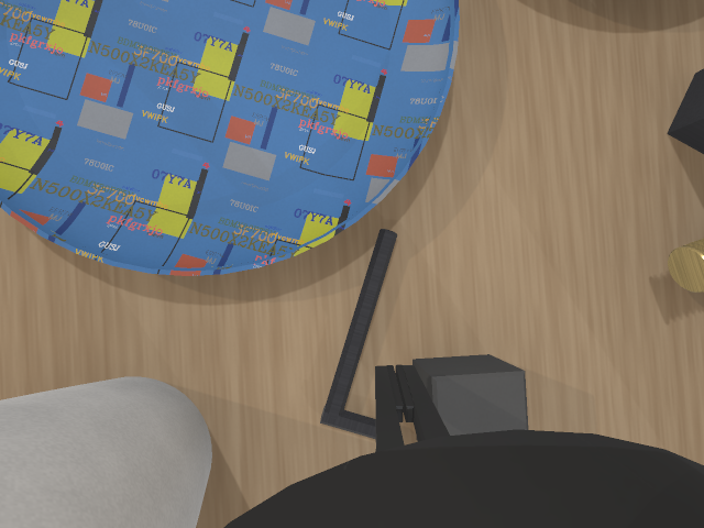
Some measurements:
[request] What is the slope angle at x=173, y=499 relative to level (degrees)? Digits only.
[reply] 82
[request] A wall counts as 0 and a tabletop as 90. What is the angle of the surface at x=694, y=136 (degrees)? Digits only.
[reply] 0
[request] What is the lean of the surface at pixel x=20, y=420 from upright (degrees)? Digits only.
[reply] 7
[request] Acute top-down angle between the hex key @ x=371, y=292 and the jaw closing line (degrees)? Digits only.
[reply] 72
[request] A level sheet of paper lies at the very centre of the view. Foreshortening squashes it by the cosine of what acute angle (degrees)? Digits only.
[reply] 4
